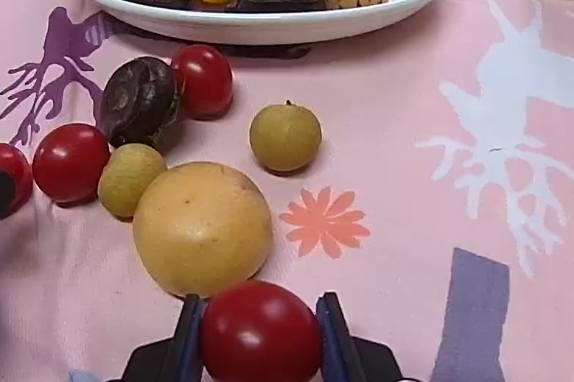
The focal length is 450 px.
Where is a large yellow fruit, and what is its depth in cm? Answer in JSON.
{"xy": [202, 218], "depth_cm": 13.3}
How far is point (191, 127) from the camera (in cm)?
19.8
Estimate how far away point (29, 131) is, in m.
0.20
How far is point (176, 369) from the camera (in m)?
0.09
